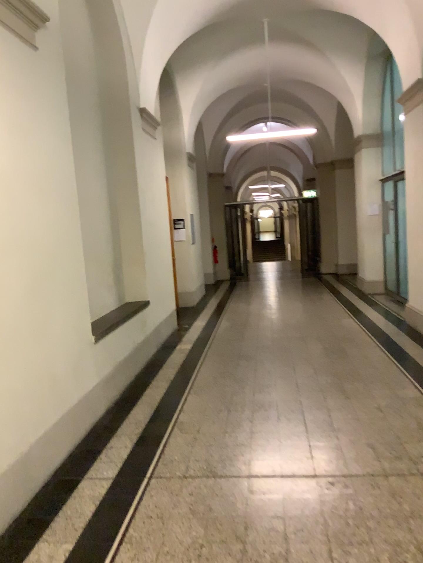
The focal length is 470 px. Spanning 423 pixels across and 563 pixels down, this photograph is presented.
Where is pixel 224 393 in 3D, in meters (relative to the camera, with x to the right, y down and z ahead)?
(0.13, 1.08, 4.25)

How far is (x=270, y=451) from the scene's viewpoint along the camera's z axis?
313cm

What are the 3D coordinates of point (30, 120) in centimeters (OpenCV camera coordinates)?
(-114, -98, 297)

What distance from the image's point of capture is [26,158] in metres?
2.90

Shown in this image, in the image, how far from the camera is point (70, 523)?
248cm

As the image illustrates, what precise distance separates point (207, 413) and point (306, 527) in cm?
160

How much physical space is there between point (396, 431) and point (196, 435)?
142 centimetres

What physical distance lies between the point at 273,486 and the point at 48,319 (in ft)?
5.77

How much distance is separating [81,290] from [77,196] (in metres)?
1.09

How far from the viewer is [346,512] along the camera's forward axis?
242 cm

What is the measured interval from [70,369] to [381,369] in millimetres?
2959

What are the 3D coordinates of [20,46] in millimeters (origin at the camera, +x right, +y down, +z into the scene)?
(-1182, -1422, 2898)

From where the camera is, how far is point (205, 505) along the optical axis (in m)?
2.57

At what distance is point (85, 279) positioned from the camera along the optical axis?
14.5 feet

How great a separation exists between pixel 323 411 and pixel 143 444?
1431mm

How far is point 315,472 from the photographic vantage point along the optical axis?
9.23 ft

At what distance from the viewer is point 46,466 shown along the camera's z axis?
295cm

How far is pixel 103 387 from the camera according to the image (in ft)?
13.3
